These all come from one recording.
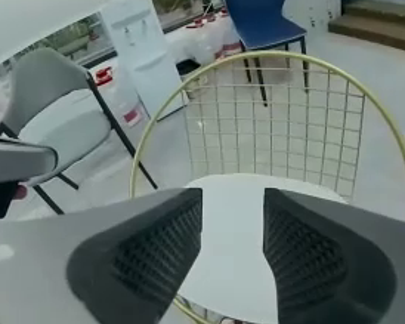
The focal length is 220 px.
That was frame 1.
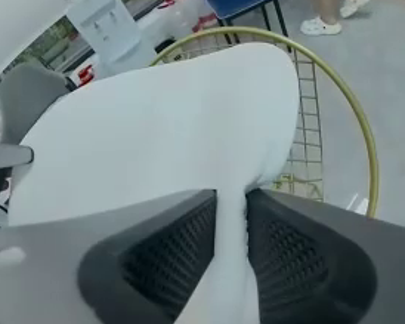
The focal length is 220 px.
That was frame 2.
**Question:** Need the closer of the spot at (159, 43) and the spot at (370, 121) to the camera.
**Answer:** the spot at (370, 121)

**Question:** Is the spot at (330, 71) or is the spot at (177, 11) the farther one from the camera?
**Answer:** the spot at (177, 11)

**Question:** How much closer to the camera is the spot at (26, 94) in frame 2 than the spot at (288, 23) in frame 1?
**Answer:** 7.0 inches

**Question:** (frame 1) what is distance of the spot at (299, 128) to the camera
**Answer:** 46.2 inches

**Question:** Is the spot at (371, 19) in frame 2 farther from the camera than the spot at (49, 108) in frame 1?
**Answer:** no

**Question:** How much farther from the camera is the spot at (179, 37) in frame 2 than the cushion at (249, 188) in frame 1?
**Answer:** 37.1 inches

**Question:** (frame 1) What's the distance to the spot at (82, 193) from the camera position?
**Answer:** 52.6 inches

